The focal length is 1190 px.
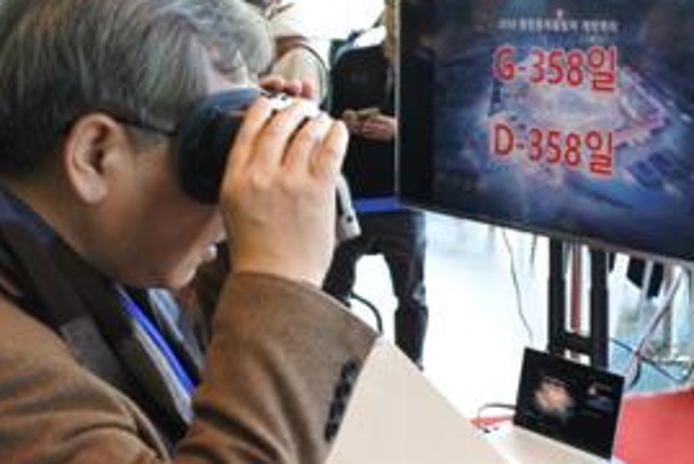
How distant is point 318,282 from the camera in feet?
2.69

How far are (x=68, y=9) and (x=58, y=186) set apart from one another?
0.13 metres

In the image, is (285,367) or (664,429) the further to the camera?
(664,429)

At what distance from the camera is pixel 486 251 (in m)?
6.41

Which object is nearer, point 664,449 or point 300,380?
point 300,380

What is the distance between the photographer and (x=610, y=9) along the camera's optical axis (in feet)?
6.80

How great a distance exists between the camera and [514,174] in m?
2.28

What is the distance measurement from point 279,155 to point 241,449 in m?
0.20

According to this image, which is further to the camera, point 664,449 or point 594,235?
point 664,449

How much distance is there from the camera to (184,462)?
30.0 inches

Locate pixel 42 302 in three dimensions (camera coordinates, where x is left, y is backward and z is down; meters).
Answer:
(0.21, -0.85, 0.05)

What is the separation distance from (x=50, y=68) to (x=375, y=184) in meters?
3.05

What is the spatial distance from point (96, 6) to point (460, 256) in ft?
18.1

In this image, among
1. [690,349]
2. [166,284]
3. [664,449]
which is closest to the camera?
[166,284]

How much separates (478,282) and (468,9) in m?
3.53

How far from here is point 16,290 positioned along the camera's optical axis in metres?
0.85

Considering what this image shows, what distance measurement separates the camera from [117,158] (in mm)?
872

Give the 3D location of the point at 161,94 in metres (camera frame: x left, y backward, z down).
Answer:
(0.13, -0.86, -0.10)

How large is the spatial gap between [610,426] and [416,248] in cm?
213

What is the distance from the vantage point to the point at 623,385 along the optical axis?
6.14 feet

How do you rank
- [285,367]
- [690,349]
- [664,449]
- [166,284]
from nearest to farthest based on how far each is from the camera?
1. [285,367]
2. [166,284]
3. [664,449]
4. [690,349]

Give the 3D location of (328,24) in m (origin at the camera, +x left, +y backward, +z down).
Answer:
(0.16, -10.69, -1.87)

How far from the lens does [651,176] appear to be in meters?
2.08
